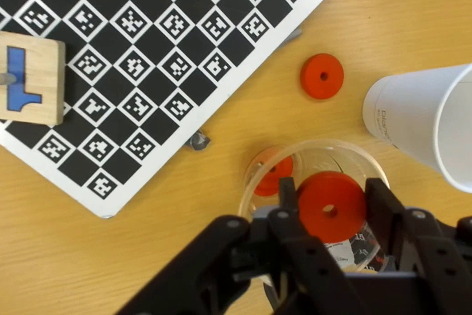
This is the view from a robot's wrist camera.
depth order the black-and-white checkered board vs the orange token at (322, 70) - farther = The orange token.
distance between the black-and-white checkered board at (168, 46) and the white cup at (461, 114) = 23.3 cm.
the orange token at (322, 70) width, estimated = 3.7 cm.
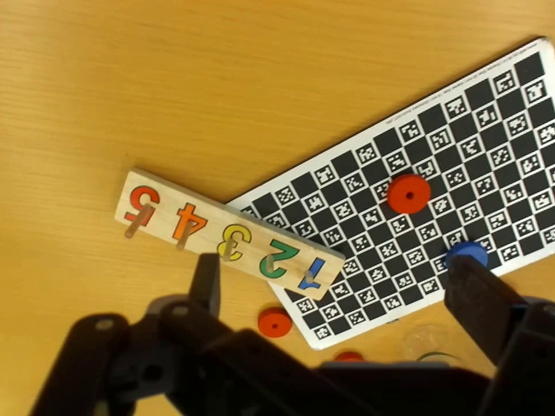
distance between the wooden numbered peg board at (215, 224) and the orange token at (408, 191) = 17.4 cm.
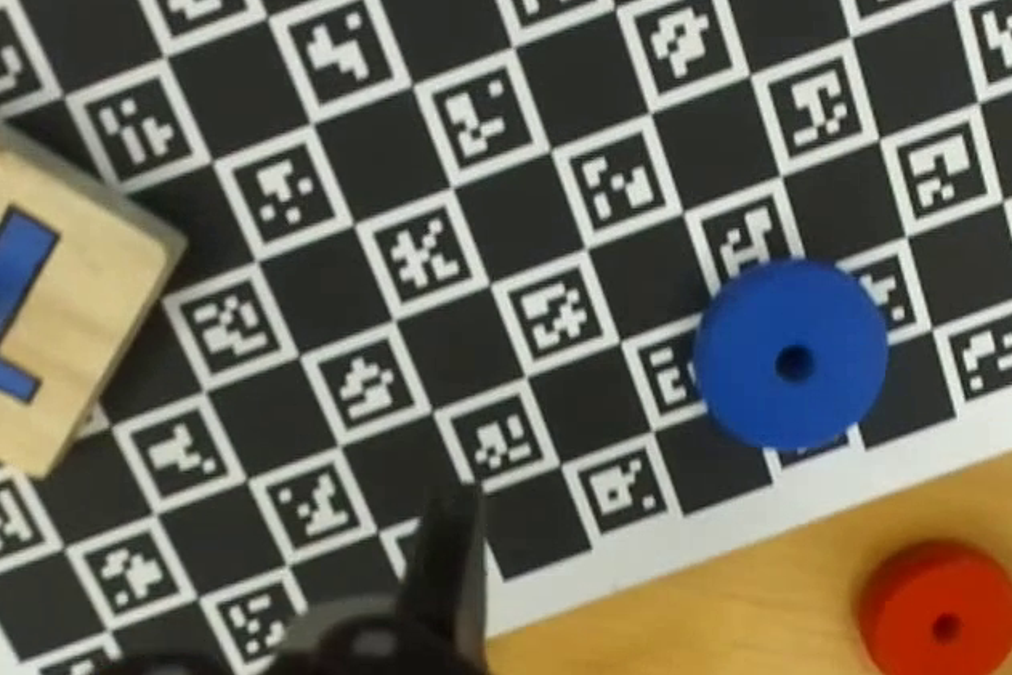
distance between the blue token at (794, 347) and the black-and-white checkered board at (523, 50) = 7.7 cm.
